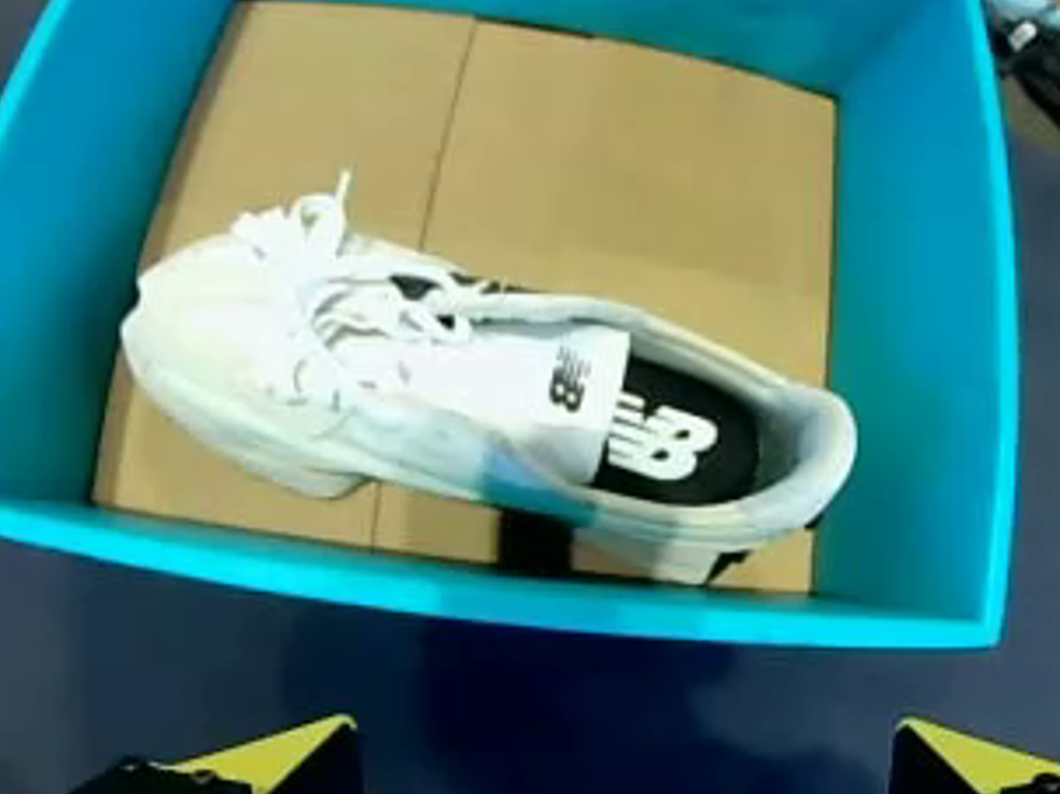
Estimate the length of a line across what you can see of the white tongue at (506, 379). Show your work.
Actual size ≈ 7.2 cm
Edge pixels: (406, 351), (615, 411)
Size in the image = √((615 - 406)² + (411 - 351)²) = 217 px
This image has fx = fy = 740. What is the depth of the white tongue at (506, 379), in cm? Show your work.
Depth = focal length · actual size / size in the image = 740 · 7.2 / 217 = 24.6 cm
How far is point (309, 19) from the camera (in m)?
0.319
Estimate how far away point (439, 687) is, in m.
0.316
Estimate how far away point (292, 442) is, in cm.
24.2
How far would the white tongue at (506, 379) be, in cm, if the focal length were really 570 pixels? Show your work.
Depth = focal length · actual size / size in the image = 570 · 7.2 / 217 = 18.9 cm
